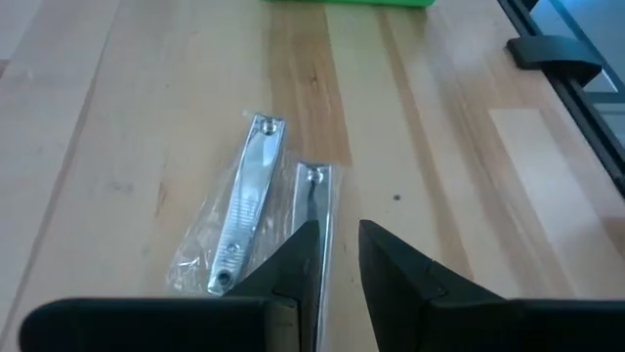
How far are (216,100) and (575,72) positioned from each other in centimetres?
23.5

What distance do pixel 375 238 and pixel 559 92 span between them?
7.63 inches

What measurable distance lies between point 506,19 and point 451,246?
0.648 ft

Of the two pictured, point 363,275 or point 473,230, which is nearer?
point 363,275

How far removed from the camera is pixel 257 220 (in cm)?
13.1

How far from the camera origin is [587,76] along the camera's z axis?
216 millimetres

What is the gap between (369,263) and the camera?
8.9 centimetres

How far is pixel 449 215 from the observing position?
0.487 feet

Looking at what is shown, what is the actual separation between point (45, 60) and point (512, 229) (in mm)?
257

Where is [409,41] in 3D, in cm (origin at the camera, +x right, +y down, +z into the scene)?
(6.4, -9.2, 21.1)

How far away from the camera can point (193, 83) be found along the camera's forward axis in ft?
0.570

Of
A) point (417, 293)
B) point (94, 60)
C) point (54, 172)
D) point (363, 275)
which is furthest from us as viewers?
point (94, 60)

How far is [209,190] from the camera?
143 millimetres

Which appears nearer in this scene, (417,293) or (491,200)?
(417,293)

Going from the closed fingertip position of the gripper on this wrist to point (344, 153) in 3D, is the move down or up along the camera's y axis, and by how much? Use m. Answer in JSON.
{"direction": "up", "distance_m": 0.032}

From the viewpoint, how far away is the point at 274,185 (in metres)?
0.145

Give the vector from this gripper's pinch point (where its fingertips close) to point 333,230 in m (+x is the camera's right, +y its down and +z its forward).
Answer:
(-0.002, 0.003, 0.029)

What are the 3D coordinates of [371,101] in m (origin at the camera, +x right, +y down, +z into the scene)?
(0.032, -0.044, 0.180)

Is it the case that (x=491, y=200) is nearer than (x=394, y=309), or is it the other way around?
(x=394, y=309)

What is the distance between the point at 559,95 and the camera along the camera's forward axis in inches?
7.93

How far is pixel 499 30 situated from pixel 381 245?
0.737 feet

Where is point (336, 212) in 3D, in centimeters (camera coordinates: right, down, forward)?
(1.0, 1.5, 14.3)

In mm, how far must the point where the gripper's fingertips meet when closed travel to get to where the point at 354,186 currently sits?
45

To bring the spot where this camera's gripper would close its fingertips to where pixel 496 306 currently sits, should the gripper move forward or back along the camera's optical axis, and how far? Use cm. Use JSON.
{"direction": "back", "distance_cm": 7.0}

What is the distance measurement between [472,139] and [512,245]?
0.061 meters

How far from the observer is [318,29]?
20.7cm

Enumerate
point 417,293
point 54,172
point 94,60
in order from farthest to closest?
point 94,60 → point 54,172 → point 417,293
